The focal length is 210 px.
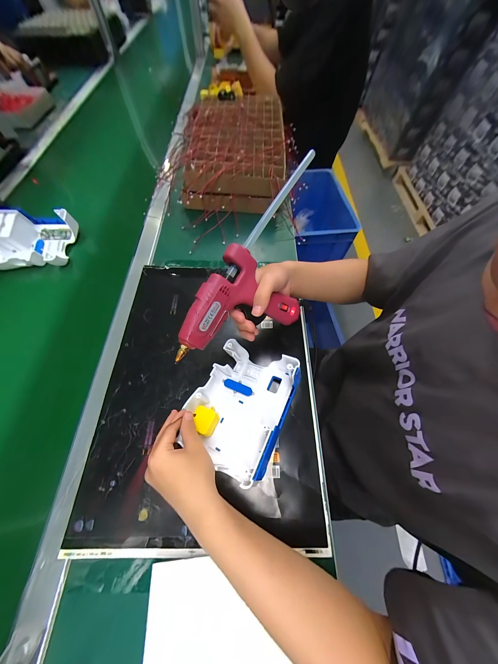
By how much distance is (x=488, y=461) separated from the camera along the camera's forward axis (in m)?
0.159

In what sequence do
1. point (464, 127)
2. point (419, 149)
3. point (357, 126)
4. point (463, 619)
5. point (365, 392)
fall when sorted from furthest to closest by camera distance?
point (357, 126), point (419, 149), point (464, 127), point (365, 392), point (463, 619)

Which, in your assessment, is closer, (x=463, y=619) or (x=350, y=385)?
(x=463, y=619)

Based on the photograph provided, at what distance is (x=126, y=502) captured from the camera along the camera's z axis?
31.3cm

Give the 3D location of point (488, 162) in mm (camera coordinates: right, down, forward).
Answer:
(344, -243, 306)

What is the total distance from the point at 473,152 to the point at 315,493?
0.565m

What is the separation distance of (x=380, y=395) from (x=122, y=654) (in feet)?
1.496

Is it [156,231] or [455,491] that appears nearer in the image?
[455,491]

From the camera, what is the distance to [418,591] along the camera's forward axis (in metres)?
0.183

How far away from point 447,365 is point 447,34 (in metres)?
2.240

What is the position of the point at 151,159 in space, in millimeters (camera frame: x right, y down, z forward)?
(-729, -1289, 1591)

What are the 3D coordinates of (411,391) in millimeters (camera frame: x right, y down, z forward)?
(174, 63, 228)

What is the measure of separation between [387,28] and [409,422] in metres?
2.762

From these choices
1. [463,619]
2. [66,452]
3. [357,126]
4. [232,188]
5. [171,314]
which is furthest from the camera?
[357,126]

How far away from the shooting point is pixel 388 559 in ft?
1.708

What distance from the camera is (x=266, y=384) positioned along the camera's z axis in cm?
36.4

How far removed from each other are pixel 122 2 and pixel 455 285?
281.3 centimetres

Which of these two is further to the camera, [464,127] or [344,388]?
[464,127]

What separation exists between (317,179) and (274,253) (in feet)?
2.317

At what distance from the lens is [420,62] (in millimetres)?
1343

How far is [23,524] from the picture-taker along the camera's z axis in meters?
0.735

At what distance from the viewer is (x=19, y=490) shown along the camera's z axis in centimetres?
78.2

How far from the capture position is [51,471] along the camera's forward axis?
2.817 ft
